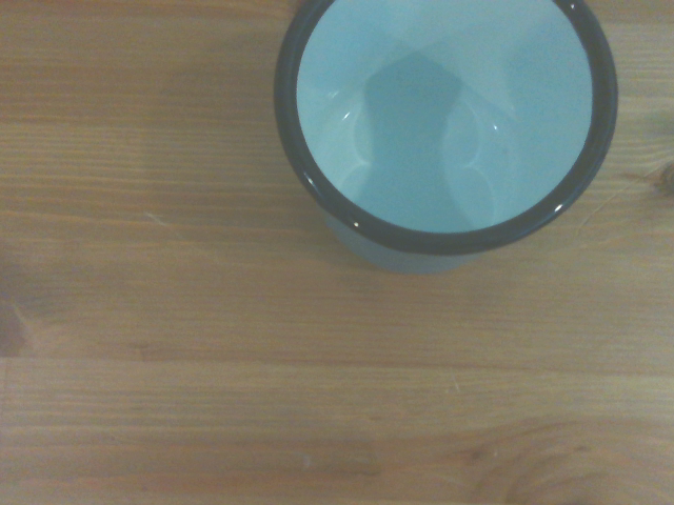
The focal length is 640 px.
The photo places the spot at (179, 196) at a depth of 9.8 in.
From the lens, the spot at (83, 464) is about 9.3 in away.
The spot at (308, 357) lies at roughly 9.4 in from the camera.
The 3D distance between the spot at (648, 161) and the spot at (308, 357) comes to 5.9 in.
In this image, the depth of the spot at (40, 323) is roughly 9.6 in.
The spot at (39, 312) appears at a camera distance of 9.6 in.
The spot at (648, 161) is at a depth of 9.7 in.
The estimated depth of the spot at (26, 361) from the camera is 9.5 in.
